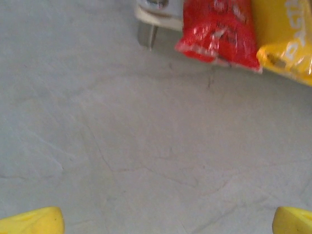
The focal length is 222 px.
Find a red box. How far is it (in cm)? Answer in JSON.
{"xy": [217, 28], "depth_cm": 20.0}
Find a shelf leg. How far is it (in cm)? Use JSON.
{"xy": [150, 28], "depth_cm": 26.8}
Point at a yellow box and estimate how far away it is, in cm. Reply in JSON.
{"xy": [285, 39], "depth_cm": 20.8}
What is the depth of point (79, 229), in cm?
20.5
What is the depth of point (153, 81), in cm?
28.0
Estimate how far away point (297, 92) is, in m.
0.336
